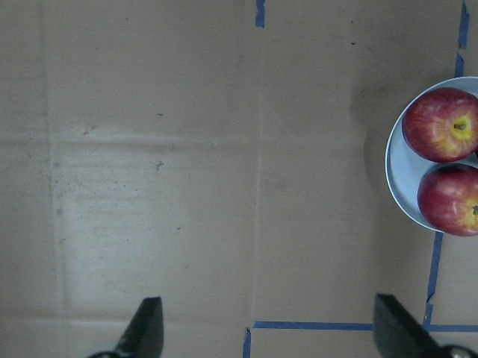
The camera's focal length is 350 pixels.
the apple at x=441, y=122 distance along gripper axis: 19.6 centimetres
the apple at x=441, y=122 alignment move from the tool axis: right 18.5 centimetres / up 9.5 centimetres
